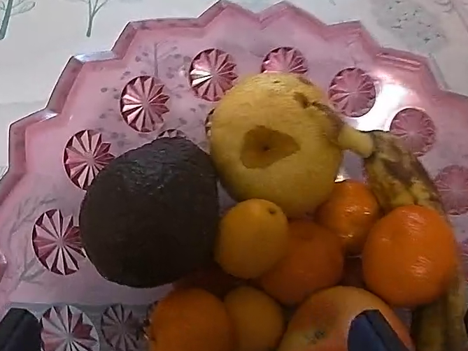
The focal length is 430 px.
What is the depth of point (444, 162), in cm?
22.1
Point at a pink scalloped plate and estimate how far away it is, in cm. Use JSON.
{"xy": [44, 125], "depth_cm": 18.8}
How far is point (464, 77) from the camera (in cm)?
32.2
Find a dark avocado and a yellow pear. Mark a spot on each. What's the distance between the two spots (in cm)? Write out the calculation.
Dark avocado: at (149, 212), depth ≈ 16.2 cm
Yellow pear: at (275, 153), depth ≈ 19.7 cm
Offset across the image ≈ 6.1 cm
Depth offset = 19.7 - 16.2 = 3.5 cm
Distance = √(offset across the image² + depth offset²) = √(6.1² + 3.5²) = 7.0 cm
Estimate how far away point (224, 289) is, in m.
0.199
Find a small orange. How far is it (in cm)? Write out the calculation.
Position in the image: (251, 237)
Edge pixels: (245, 281), (260, 199)
Size in the image = √((260 - 245)² + (281 - 199)²) = 83 px
Real size ≈ 3.7 cm
Depth = focal length × real size / size in the image = 430 × 3.7 / 83 = 19.2 cm
